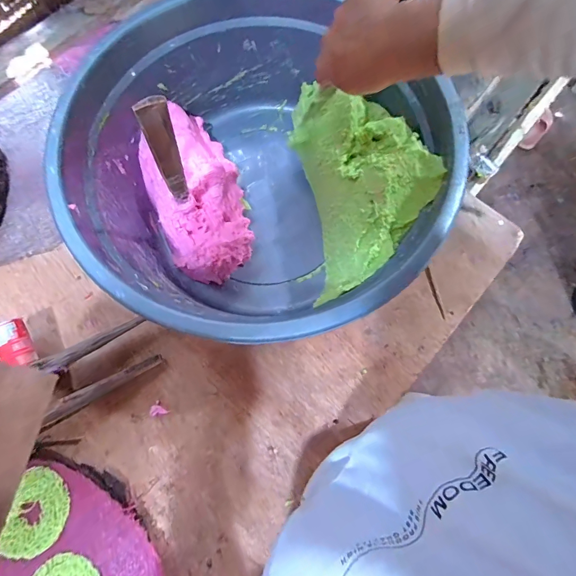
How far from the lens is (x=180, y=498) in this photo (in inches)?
16.91

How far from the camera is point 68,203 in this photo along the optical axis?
33.4cm

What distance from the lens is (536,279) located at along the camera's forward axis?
1.44 meters

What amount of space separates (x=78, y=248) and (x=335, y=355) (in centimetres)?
31.5

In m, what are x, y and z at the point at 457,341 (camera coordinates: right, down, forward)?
(0.631, 0.187, 1.379)

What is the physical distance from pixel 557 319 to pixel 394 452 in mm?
1472

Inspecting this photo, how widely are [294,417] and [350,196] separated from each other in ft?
0.89

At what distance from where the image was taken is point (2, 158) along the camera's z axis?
0.51m

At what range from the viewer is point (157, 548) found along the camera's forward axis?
0.41m

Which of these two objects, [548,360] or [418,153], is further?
[548,360]

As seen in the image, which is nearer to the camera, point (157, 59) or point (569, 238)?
point (157, 59)

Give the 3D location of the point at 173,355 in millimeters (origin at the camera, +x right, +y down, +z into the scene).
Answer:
(-146, 82, 462)

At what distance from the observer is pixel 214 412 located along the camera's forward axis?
0.45 metres

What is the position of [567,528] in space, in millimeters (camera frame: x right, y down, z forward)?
(126, 107, 178)

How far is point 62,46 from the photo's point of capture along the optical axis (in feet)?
1.99

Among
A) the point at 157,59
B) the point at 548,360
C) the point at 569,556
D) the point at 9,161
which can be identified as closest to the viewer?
the point at 569,556

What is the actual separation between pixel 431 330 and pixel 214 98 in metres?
0.45

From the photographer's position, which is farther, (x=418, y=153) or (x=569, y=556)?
(x=418, y=153)

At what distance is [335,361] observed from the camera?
46.5 cm

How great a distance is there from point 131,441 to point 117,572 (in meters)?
0.12

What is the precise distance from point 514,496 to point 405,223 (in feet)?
0.82

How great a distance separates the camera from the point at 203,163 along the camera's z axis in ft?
1.42

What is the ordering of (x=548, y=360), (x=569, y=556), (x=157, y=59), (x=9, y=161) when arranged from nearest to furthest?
(x=569, y=556) → (x=157, y=59) → (x=9, y=161) → (x=548, y=360)
